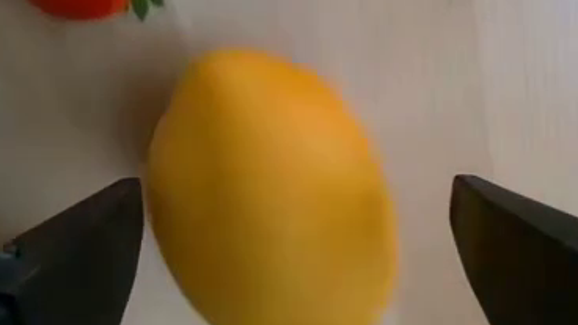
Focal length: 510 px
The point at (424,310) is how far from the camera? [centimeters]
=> 21.5 centimeters
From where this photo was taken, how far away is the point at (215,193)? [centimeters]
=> 10.6 centimeters
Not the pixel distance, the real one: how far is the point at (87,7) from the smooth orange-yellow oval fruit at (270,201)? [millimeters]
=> 56 millimeters
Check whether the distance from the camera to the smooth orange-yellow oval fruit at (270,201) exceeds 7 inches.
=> no
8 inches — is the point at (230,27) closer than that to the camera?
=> yes
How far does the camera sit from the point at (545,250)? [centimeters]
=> 8.2 centimeters
